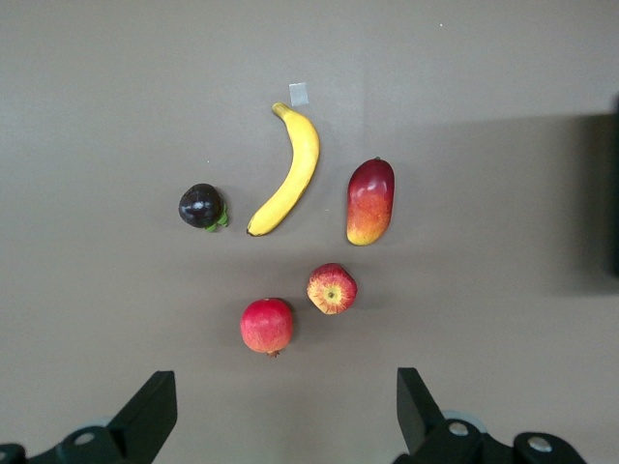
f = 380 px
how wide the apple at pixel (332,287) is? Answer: Maybe 0.069 m.
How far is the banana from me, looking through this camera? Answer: About 0.521 m.
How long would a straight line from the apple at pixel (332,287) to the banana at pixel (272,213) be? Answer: About 0.132 m.
